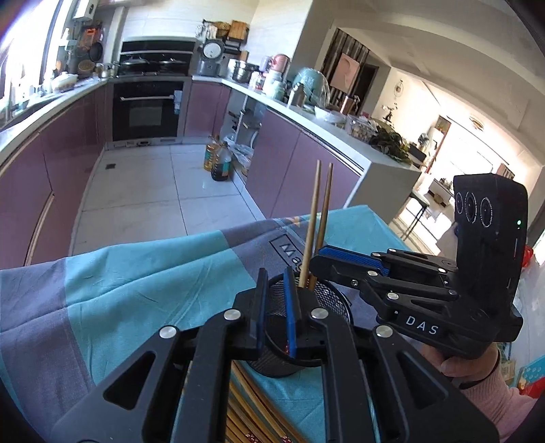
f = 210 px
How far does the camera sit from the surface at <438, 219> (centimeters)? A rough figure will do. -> 351 cm
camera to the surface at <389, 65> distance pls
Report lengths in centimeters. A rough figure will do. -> 313 cm
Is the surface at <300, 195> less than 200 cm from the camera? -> yes
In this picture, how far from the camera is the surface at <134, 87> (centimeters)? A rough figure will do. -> 141 cm
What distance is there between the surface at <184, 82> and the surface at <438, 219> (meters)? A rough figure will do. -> 5.01 m
